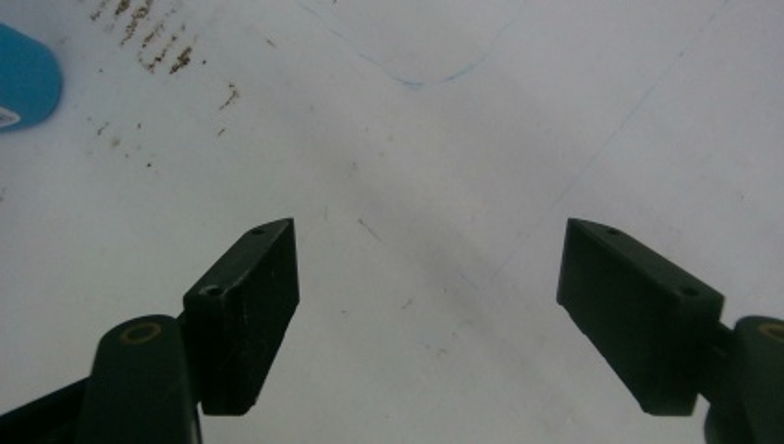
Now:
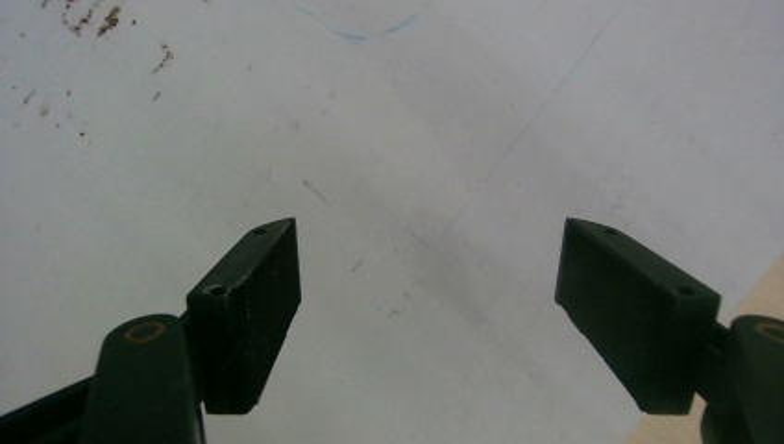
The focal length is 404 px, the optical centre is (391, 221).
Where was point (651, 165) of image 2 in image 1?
[700, 219]
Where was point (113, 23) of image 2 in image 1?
[185, 62]
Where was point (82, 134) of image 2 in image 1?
[149, 164]
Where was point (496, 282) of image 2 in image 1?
[543, 326]
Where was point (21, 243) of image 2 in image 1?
[85, 265]
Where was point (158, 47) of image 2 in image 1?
[225, 85]
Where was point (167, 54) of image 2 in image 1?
[233, 93]
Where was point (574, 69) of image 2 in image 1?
[625, 123]
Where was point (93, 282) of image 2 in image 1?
[150, 306]
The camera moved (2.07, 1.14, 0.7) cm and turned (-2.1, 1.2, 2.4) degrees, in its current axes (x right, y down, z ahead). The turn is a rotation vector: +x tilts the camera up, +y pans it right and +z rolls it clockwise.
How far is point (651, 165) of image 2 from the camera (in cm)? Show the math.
Match in image 1: (700, 219)
Lens distortion: small
With the camera's turn undone = (700, 219) rotated by (2.1, -1.2, -2.4) degrees = (687, 192)
Shift in x = 687 - 651 = 36 px
Pixels from centre = 687 - 391 = 296 px
Depth = (focal length * move right - pixels from centre * move ahead) / shift = (404 * 2.07 - 296 * 0.7) / 36 = (836.28 - 207.2) / 36 = 629.08 / 36 = 17.5 cm
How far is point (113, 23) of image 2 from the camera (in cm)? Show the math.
Match in image 1: (185, 62)
Lens distortion: small
With the camera's turn undone = (185, 62) rotated by (2.1, -1.2, -2.4) degrees = (164, 52)
Shift in x = 164 - 113 = 51 px
Pixels from centre = 164 - 391 = -227 px
Depth = (focal length * move right - pixels from centre * move ahead) / shift = (404 * 2.07 - (-227) * 0.7) / 51 = (836.28 - (-158.9)) / 51 = 995.18 / 51 = 19.5 cm
